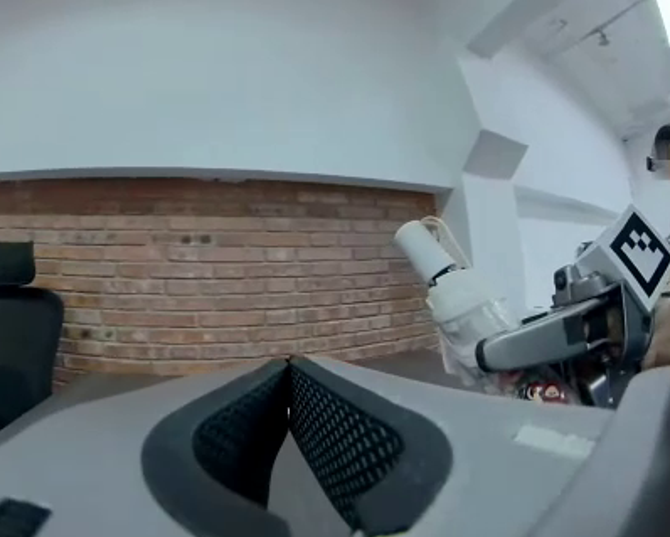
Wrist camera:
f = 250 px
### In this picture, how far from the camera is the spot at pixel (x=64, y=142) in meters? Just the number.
0.530

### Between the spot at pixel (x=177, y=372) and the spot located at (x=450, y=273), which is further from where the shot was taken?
spot at pixel (x=177, y=372)

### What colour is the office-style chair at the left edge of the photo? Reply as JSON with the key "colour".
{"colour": "black"}

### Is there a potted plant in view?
No, there is no potted plant in view.

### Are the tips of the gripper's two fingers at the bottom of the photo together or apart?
Together at the tips

